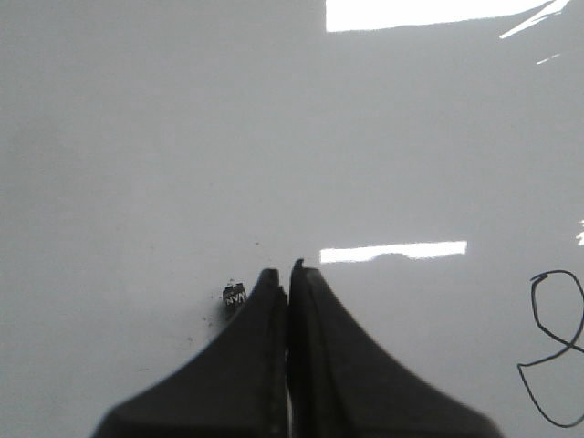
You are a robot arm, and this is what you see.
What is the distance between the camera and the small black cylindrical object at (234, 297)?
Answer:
Approx. 36.9 centimeters
